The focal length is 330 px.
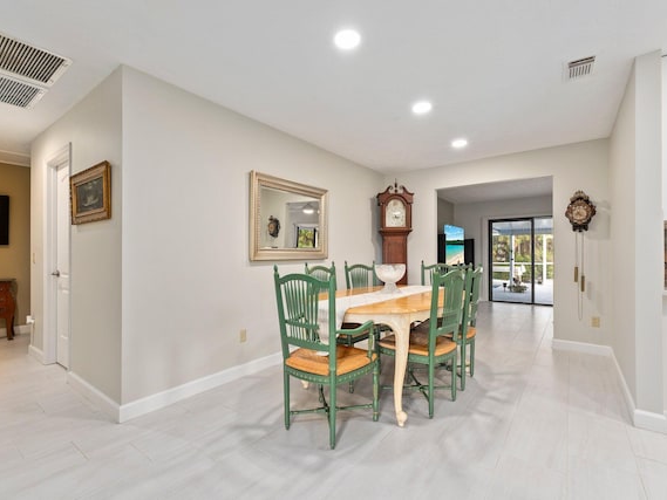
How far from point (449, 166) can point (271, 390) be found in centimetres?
381

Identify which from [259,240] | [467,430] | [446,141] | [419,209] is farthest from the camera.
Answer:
[419,209]

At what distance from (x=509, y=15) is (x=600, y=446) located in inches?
97.8

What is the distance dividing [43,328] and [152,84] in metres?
2.82

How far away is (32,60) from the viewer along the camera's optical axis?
221 centimetres

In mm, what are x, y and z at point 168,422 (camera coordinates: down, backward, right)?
(1156, -2214, -1109)

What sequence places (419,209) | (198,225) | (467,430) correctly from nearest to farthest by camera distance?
(467,430) < (198,225) < (419,209)

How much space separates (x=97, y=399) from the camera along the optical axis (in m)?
2.44

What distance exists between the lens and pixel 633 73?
7.46ft

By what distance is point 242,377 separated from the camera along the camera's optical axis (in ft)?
9.76

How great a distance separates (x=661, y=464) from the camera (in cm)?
172

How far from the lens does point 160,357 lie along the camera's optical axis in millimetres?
2445

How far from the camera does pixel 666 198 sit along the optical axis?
2120mm

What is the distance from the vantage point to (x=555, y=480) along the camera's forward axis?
1.60 m

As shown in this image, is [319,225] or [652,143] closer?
[652,143]

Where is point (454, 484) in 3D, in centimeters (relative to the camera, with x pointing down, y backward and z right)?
(113, -159, 58)

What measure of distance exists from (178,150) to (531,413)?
323 cm

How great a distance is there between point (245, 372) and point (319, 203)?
2070mm

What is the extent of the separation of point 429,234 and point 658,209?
2922mm

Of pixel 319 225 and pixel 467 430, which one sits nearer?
pixel 467 430

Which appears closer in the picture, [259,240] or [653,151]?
[653,151]

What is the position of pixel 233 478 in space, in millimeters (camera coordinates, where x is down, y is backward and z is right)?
(1148, -1656, -500)

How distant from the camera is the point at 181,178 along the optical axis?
8.48 feet
